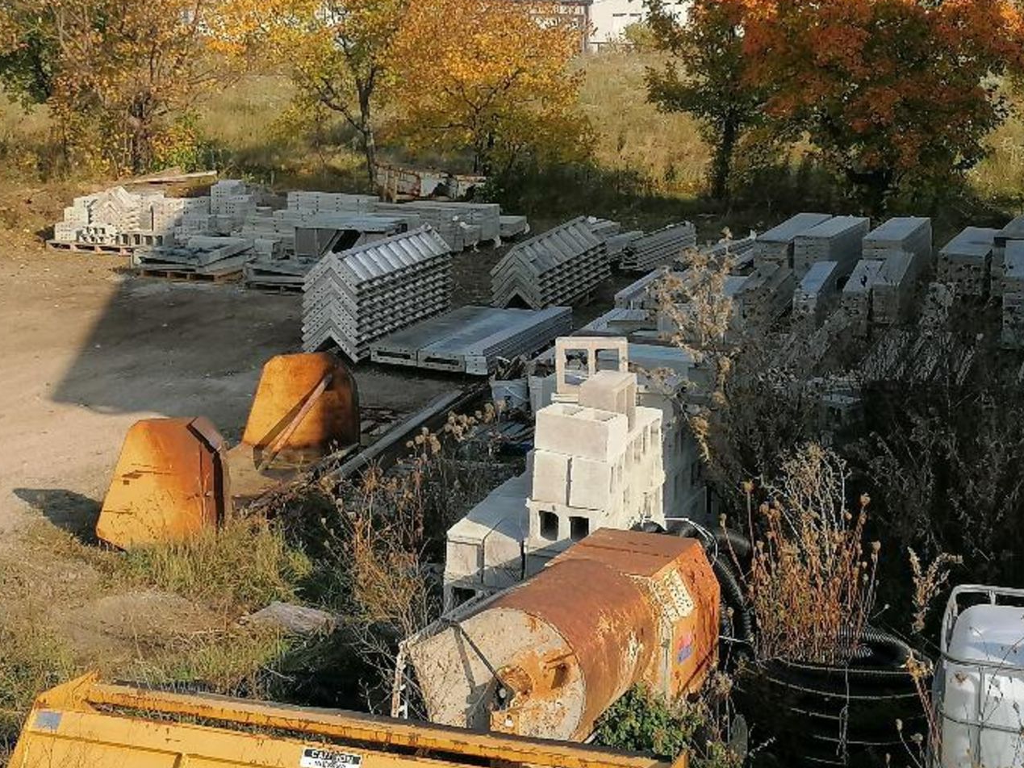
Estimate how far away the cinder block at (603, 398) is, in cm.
878.1
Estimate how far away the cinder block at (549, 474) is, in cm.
837.5
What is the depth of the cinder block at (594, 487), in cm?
827.3
